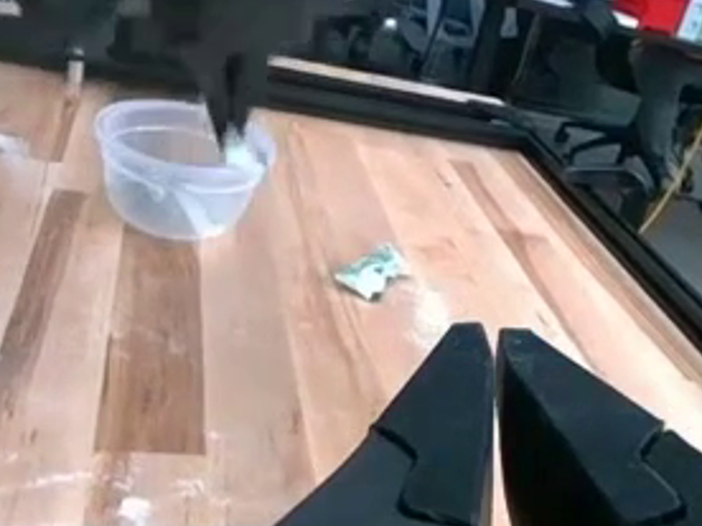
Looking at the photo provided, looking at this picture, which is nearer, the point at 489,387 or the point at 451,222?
the point at 489,387

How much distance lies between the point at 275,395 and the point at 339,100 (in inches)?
16.79

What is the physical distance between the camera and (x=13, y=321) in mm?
386

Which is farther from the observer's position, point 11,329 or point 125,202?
point 125,202

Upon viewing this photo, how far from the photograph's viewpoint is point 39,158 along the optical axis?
1.750ft

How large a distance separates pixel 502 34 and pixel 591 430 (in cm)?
289.4

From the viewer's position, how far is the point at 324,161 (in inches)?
25.10

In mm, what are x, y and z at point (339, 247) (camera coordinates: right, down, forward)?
(-6, -10, 518)

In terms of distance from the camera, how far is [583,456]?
0.07 m

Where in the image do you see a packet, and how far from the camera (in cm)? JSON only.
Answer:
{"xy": [372, 273], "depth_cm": 49.4}

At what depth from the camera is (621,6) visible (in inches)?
92.45

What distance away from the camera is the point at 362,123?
2.435 feet

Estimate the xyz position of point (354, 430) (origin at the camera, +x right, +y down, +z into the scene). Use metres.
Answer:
(0.003, 0.073, 0.369)

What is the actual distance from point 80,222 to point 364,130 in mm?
314

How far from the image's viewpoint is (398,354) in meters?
0.43

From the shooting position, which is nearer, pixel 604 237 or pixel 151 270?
pixel 151 270

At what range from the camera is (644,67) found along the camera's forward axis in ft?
8.82

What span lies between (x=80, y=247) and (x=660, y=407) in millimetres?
321
